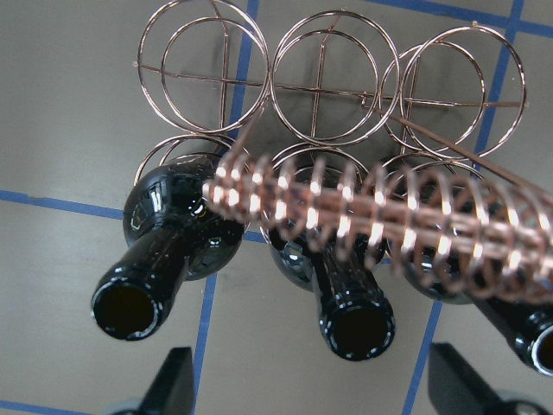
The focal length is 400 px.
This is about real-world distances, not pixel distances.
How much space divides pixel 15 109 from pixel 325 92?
290 mm

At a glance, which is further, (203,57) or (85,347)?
(85,347)

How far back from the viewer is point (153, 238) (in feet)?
0.55

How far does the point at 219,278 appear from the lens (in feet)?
1.34

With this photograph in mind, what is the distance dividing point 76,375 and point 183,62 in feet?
1.14

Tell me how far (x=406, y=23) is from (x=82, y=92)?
0.30 m

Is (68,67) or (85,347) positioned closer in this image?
(68,67)

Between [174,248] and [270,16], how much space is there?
10.67 inches

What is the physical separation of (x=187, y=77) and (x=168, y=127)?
0.163 ft

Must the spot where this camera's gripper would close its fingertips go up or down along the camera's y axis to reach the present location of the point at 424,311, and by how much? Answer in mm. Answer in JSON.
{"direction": "down", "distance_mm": 52}

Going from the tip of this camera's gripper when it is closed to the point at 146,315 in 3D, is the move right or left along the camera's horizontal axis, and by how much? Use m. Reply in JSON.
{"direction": "left", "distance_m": 0.059}

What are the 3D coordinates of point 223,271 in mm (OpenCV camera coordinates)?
(-59, 67, 408)

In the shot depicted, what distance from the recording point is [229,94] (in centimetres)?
37.1

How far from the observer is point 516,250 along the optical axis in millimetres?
83

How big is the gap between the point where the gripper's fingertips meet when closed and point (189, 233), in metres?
0.08

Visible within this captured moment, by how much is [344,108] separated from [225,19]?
13.1 cm

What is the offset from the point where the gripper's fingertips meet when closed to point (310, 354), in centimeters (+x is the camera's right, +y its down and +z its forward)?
(2.0, 10.1, 26.8)

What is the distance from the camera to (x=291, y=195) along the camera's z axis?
0.07 m

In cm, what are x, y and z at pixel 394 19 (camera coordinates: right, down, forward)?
(10.2, -16.8, 36.0)

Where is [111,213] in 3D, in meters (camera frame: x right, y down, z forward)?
(-0.168, 0.009, 0.394)

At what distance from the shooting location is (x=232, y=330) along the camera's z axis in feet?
1.38

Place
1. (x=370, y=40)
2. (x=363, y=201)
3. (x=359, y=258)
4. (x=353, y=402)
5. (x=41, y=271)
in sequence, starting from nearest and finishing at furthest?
(x=363, y=201), (x=359, y=258), (x=370, y=40), (x=41, y=271), (x=353, y=402)

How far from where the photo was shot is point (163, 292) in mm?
145

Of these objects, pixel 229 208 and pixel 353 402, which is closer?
pixel 229 208

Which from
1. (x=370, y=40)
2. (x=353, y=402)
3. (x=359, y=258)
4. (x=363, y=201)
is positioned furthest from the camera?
(x=353, y=402)

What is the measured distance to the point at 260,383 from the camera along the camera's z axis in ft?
1.43

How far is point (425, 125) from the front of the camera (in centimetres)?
38.0
